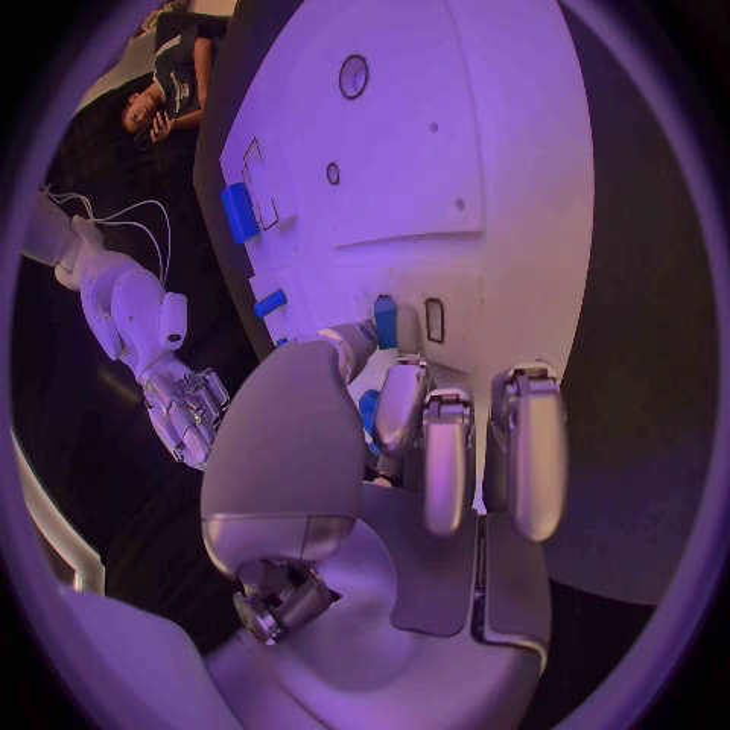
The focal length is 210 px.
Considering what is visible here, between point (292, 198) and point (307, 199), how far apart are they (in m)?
0.021

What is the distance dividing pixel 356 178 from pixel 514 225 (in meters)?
0.091

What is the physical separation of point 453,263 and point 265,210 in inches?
6.52

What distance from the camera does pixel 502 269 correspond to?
3.50 inches

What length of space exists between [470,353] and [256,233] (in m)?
0.246

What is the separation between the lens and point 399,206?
9.9 cm

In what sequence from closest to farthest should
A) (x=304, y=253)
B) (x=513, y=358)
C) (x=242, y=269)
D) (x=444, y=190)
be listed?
(x=444, y=190), (x=513, y=358), (x=304, y=253), (x=242, y=269)

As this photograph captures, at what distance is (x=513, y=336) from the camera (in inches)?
3.97

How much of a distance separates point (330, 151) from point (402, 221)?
0.065 m

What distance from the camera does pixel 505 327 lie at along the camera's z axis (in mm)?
102

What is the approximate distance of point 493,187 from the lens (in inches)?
2.86

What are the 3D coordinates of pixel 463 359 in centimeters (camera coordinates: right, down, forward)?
(5.9, -0.3, 12.3)

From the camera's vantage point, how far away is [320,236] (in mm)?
154

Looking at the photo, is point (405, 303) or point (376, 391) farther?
point (376, 391)

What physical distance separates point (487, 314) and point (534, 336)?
0.097 ft

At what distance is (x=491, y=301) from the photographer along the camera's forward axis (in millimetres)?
100

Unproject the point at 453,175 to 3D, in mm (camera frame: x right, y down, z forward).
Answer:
(40, -72, 76)

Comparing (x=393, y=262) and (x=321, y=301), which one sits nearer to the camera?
(x=393, y=262)

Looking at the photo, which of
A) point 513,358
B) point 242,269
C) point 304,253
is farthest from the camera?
point 242,269

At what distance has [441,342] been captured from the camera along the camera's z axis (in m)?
0.127

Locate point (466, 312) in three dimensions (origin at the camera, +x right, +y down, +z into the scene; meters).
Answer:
(0.055, -0.024, 0.108)

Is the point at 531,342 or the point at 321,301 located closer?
the point at 531,342

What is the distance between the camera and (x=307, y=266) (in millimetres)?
185
